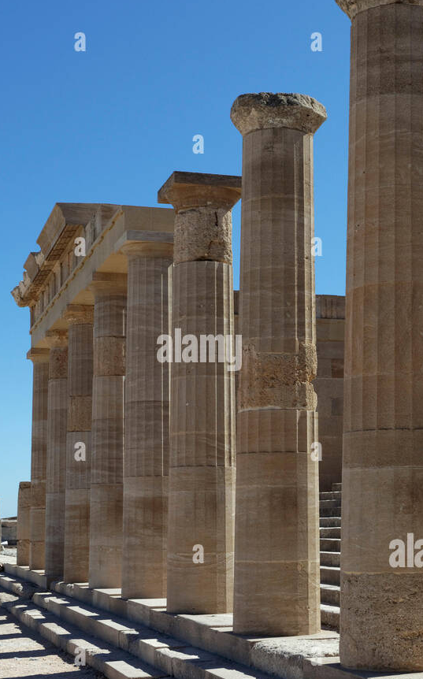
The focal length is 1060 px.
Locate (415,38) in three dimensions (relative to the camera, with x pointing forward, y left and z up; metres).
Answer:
(9.11, -1.72, 2.55)

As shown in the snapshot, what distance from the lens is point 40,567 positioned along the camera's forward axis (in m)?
27.9

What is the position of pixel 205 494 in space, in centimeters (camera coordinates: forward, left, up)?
(1458, 9, -214)

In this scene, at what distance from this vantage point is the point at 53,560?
80.9 ft

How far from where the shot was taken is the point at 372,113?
9087 millimetres

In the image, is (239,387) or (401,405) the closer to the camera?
(401,405)

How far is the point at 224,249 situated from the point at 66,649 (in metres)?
6.68

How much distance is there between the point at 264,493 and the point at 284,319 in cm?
198

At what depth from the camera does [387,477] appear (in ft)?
28.7

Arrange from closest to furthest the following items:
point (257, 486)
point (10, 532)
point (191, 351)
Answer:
point (257, 486) < point (191, 351) < point (10, 532)

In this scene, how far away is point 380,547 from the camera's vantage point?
871 cm

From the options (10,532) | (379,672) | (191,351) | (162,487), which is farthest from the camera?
(10,532)

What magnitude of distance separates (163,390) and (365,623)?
31.9 ft

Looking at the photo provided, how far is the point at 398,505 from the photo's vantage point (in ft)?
28.5

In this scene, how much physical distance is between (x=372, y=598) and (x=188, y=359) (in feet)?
22.1

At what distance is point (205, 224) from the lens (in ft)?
48.7

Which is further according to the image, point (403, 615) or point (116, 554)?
point (116, 554)

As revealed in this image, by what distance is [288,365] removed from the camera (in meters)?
12.1

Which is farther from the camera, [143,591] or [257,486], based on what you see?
[143,591]

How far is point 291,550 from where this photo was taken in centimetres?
1183

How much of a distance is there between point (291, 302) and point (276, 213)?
3.39ft

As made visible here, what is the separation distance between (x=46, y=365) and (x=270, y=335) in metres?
18.6

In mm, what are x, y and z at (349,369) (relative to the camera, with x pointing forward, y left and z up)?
(9129, -1185, -255)
